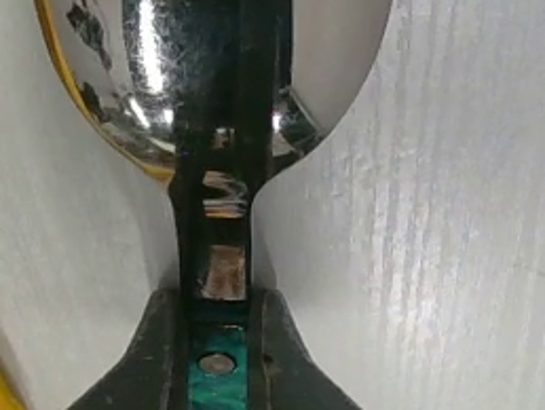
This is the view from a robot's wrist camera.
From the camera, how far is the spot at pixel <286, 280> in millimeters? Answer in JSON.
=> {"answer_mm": 147}
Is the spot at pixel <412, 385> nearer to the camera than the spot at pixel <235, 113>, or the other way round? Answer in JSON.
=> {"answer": "spot at pixel <235, 113>"}
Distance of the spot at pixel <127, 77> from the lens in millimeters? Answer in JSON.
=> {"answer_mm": 99}
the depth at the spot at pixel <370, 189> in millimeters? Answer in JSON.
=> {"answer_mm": 134}
